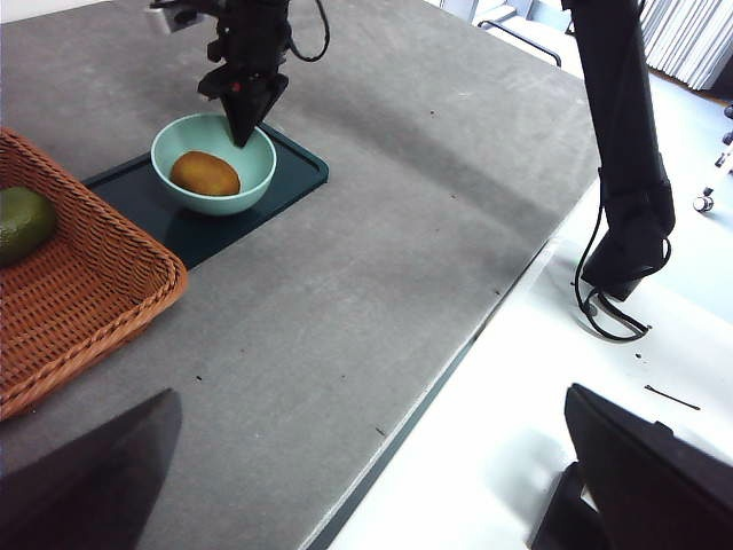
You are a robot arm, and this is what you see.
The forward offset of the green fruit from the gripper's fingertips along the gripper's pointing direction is 33.2 centimeters.
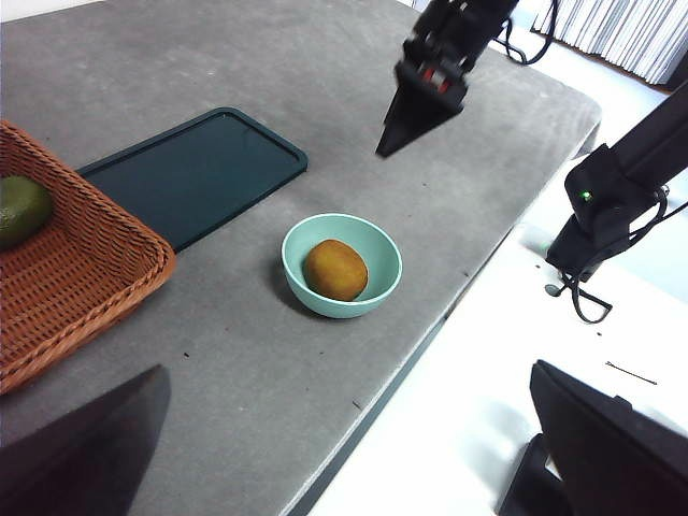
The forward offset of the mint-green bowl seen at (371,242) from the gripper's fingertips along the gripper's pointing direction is 38.8 centimeters.
